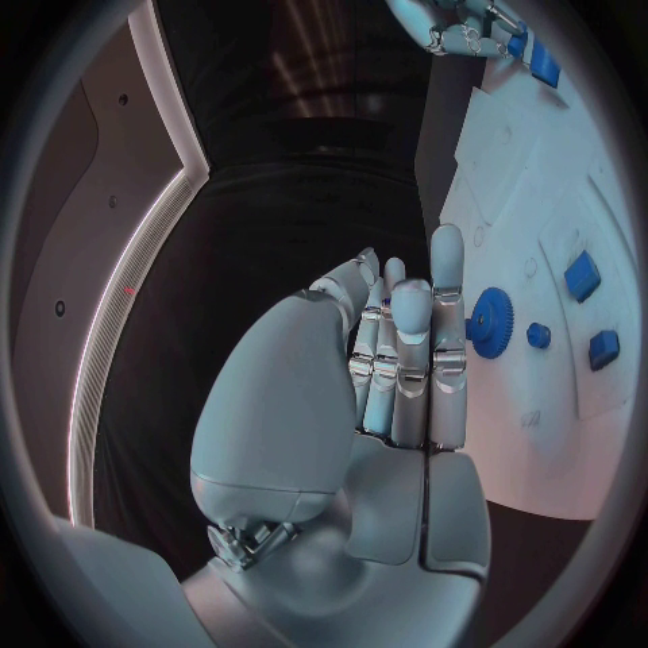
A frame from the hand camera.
> Would you say the gear @ (489,324) sits under 10 in away from the camera?
A. No
B. Yes
B
> How far back from the lens is the spot at pixel (355,137)?
A. 21.8 in
B. 38.7 in
B
> Could you estimate how far the spot at pixel (184,158) is from the camera?
A. 69.4 in
B. 115.1 in
C. 41.8 in
C
> Less than 20 in between the lens and the spot at pixel (245,243)?
A. Yes
B. No
B
> Which is at less depth: the spot at pixel (470,413) or the spot at pixel (207,176)?
A. the spot at pixel (470,413)
B. the spot at pixel (207,176)
A
